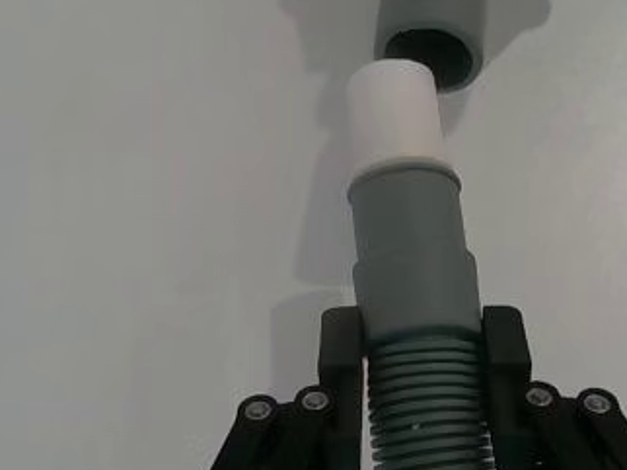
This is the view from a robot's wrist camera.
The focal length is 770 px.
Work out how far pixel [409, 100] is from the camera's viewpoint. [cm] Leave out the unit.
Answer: 18.3
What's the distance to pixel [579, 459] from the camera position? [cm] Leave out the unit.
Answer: 13.7
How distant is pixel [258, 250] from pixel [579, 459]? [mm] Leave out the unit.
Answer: 155
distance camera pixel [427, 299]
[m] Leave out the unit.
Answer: 0.165
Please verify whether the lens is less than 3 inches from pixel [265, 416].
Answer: no
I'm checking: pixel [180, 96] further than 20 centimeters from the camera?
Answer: yes
